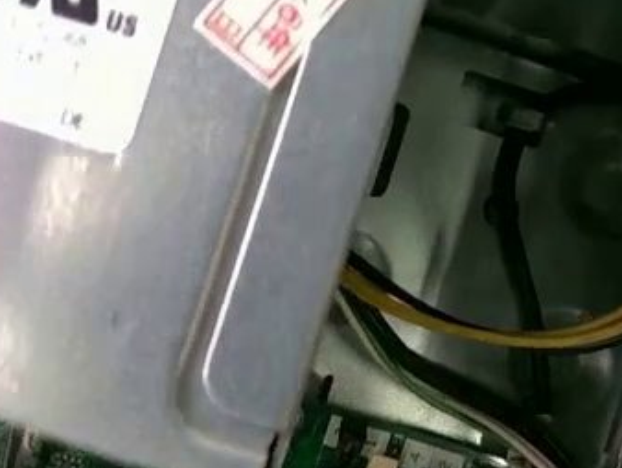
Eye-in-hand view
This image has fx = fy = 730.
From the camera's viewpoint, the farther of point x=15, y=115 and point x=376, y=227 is point x=376, y=227.
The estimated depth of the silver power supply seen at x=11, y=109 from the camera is 2 in.
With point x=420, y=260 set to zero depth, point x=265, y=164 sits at -6 in.
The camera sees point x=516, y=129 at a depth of 8 in.
